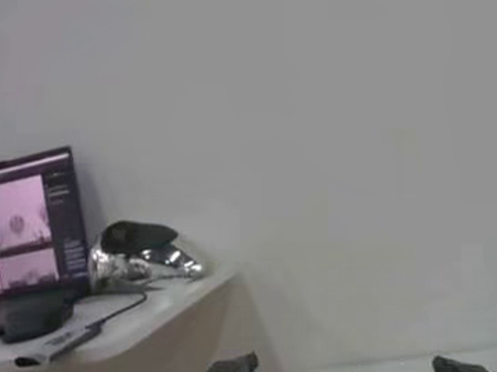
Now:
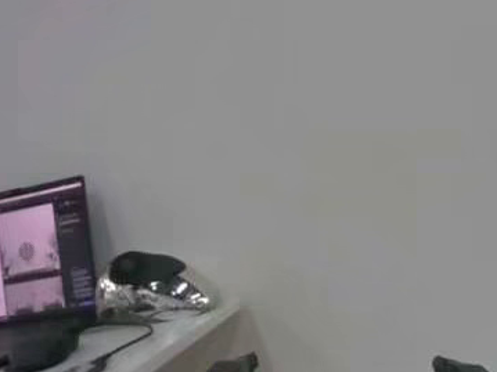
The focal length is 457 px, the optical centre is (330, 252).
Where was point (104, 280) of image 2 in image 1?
[96, 250]
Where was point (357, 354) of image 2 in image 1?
[351, 318]
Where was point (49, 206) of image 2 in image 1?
[37, 178]
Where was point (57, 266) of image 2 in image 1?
[48, 238]
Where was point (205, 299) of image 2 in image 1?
[198, 266]
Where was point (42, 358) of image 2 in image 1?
[37, 327]
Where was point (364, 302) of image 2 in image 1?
[357, 266]
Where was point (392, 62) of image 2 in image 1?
[380, 22]
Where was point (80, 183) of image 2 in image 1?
[68, 154]
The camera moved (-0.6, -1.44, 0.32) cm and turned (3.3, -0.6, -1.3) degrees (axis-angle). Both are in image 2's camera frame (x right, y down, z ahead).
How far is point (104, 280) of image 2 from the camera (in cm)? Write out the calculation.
Same point in image 1: (96, 250)
Lens distortion: small
With the camera's turn undone = (96, 250) rotated by (-3.3, 0.6, 1.3) degrees = (102, 271)
Disparity in y = 271 - 280 = -9 px, too small to triangulate
Estimated depth ≈ 73.3 cm
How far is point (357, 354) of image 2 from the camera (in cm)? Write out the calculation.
Same point in image 1: (351, 318)
Lens distortion: small
With the camera's turn undone = (351, 318) rotated by (-3.3, 0.6, 1.3) degrees = (354, 346)
Disparity in y = 346 - 354 = -8 px, too small to triangulate
Estimated depth ≈ 76.1 cm
